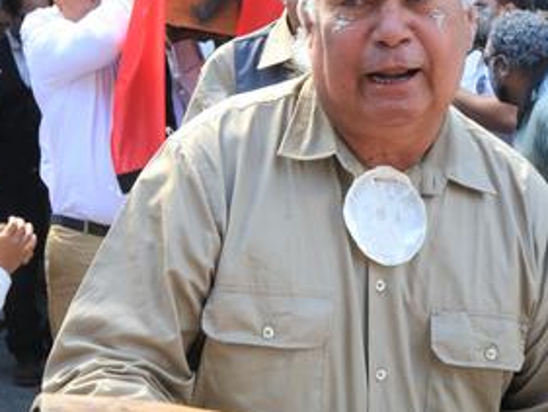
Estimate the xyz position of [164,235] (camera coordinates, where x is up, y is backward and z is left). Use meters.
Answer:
(-0.05, -2.03, 0.18)

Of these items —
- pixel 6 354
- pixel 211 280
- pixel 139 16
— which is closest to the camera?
pixel 211 280

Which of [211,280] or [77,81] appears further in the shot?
[77,81]

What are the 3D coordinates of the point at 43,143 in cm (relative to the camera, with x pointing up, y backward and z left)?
(24, -473, 87)

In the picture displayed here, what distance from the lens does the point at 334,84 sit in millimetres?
2111

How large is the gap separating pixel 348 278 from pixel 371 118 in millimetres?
274

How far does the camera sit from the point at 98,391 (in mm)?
1859

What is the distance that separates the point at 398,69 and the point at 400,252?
1.02ft

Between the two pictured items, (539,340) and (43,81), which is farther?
(43,81)

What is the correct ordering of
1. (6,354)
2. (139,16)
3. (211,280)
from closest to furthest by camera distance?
(211,280) → (139,16) → (6,354)

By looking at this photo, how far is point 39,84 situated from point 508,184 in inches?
107

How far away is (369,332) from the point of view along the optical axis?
6.78ft

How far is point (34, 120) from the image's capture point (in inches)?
281

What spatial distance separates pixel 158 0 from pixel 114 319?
7.20ft

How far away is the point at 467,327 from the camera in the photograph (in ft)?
6.86

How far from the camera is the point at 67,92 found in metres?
4.59

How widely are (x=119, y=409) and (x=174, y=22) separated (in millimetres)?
2629

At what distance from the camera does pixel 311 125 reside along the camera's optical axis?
2162mm

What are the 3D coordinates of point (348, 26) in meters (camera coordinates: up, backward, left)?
(0.30, -2.05, -0.12)

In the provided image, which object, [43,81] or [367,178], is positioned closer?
[367,178]

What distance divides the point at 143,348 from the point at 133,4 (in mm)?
2414

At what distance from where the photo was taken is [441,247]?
83.8 inches

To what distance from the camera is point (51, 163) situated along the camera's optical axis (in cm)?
468
